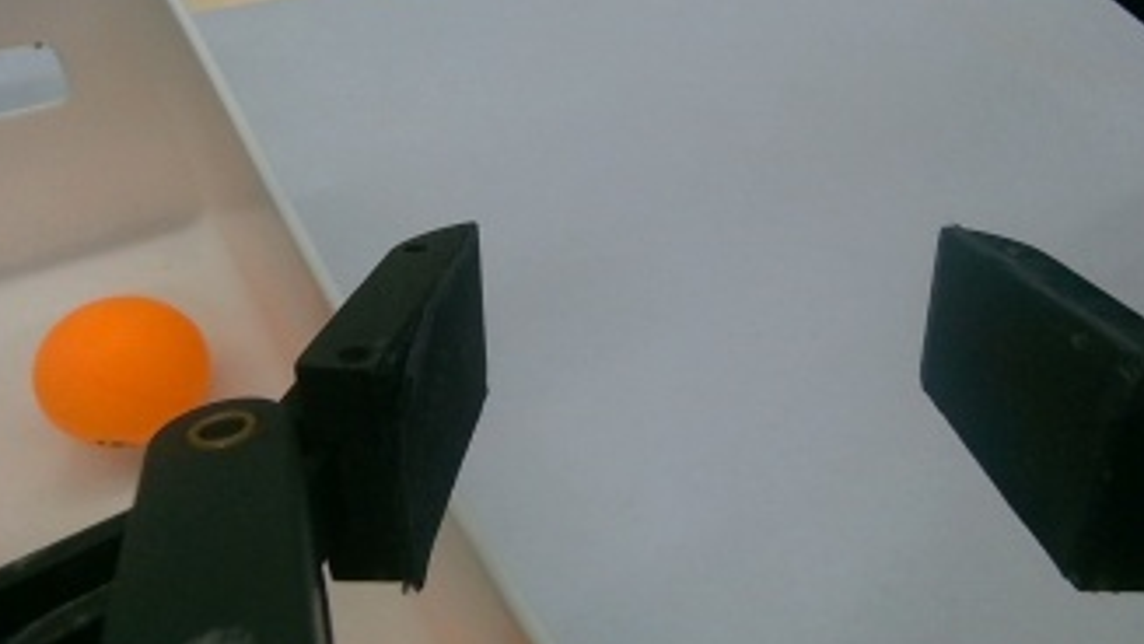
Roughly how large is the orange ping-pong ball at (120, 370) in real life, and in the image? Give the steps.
Physical size ≈ 3.7 cm
Edge pixels: (120, 299), (120, 442)
Apparent size = 442 - 299 = 143 px
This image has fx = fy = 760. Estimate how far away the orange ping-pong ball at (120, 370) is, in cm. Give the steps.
Depth = focal length · physical size / apparent size = 760 · 3.7 / 143 = 19.7 cm
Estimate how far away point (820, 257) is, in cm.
32.4
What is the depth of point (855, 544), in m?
0.255
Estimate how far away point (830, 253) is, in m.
0.328
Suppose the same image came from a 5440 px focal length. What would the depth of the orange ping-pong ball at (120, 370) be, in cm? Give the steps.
Depth = focal length · physical size / apparent size = 5440 · 3.7 / 143 = 140.8 cm
